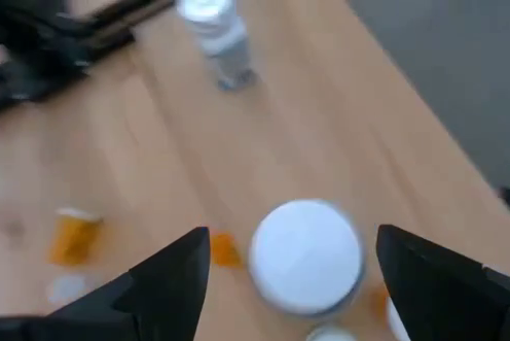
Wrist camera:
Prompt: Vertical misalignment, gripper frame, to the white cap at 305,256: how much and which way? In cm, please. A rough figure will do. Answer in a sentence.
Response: To bring the jaws onto the white cap at 305,256 vertically in the wrist view, the gripper should travel 5cm down.

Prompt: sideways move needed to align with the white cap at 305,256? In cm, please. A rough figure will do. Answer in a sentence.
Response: The lateral shift required before the jaws line up with the white cap at 305,256 is 1cm right.

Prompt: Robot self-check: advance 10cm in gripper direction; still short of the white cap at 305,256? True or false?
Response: false

